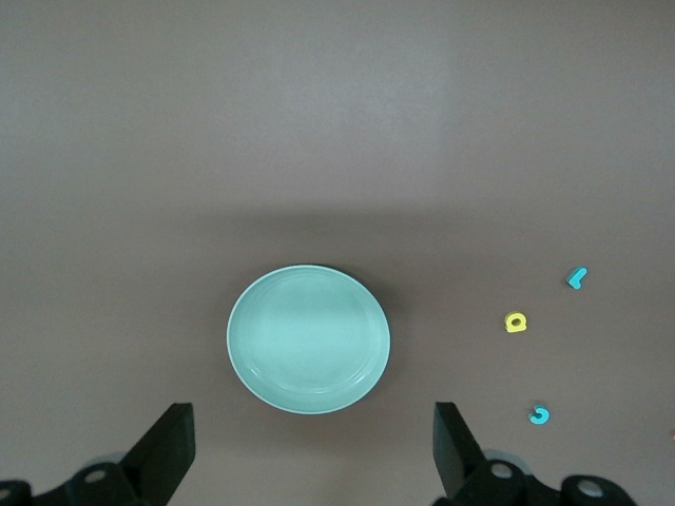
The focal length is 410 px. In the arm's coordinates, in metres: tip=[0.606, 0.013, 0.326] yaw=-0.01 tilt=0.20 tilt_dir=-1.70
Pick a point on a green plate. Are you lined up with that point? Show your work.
Green plate: pixel (308, 331)
Where the gripper would land: (338, 231)
Offset right in the image ≈ -0.040 m
Offset up in the image ≈ -0.125 m
Image right, in the arm's axes = (cos(yaw), sin(yaw)) = (cos(-0.01), sin(-0.01)) = (1.000, -0.010)
Image up, in the arm's axes = (-sin(yaw), cos(yaw)) = (0.010, 1.000)
Move = offset right × image right + offset up × image up = -0.040 × (1.000, -0.010) + (-0.125) × (0.010, 1.000) = (-0.041, -0.125) m
Target = tip + move = (0.606, 0.013) + (-0.041, -0.125) = (0.565, -0.112) m
Length of the move = √((-0.041)² + (-0.125)²) = 0.132 m
Lined up (within 0.02 m)? 0.132 ≥ 0.02, so no
